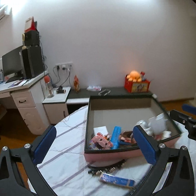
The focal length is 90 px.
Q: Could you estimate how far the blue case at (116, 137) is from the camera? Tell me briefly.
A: 24.2 cm.
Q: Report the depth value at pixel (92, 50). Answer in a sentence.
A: It's 110.1 cm away.
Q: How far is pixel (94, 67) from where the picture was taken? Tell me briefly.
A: 121.1 cm.
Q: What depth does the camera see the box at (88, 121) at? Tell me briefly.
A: Roughly 26.4 cm from the viewpoint.
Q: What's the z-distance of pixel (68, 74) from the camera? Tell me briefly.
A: Roughly 120.8 cm from the viewpoint.
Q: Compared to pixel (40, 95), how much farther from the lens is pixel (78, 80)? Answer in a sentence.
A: It's 27.5 cm farther away.
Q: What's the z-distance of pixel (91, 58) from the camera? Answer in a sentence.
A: The camera is 114.8 cm from pixel (91, 58).
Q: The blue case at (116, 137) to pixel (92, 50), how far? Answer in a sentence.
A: I'd say 112.9 cm.
